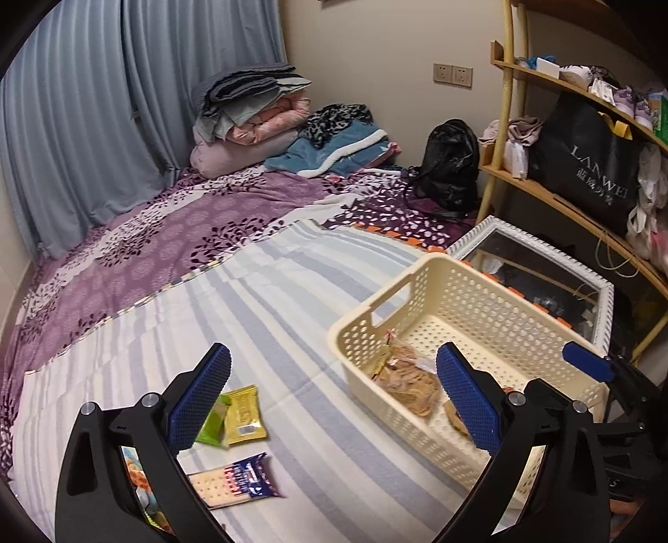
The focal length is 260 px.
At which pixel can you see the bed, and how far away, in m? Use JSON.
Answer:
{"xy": [259, 301], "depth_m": 0.436}

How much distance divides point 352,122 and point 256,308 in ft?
3.464

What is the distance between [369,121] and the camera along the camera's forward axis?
43.80 inches

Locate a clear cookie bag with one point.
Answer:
(407, 382)

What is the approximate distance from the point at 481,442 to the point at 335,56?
5.119 ft

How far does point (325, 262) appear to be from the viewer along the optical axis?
502 millimetres

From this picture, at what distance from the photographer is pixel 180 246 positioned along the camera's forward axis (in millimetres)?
738

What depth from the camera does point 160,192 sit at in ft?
3.657

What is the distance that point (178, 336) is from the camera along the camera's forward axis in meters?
0.385

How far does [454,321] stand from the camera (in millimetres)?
329

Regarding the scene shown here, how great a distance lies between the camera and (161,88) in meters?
0.863

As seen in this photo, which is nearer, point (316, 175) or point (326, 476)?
point (326, 476)

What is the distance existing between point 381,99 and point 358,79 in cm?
18.0

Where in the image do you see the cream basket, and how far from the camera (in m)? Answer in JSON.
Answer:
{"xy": [472, 288], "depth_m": 0.287}

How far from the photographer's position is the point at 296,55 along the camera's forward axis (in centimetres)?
119.2

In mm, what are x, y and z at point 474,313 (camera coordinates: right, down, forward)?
(186, 51, 296)

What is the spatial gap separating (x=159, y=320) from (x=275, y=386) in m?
0.365

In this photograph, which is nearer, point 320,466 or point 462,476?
point 462,476

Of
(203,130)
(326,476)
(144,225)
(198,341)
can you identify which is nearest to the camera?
(326,476)

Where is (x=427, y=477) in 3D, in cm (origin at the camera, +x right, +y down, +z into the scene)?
(10.2, 21.4, 19.3)
